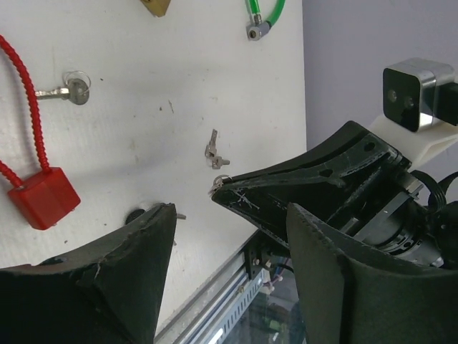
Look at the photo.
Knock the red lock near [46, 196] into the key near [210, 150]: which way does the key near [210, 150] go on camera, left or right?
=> Right.
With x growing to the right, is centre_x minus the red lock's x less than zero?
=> No.
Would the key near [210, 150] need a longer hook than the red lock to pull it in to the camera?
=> Yes.
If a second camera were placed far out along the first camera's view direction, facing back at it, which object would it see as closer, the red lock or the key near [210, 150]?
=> The key.
